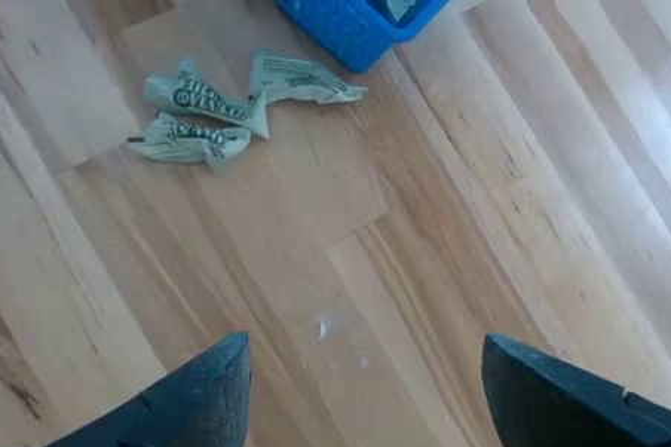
In a left-right mirrored copy of this photo, which side shows the pale green packet at <183, 95>, left or right? Answer in JSON. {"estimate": "right"}
Suppose the left side of the image were blacked out. Would the pale green packet at <183, 95> be hidden? Answer in JSON. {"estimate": "yes"}
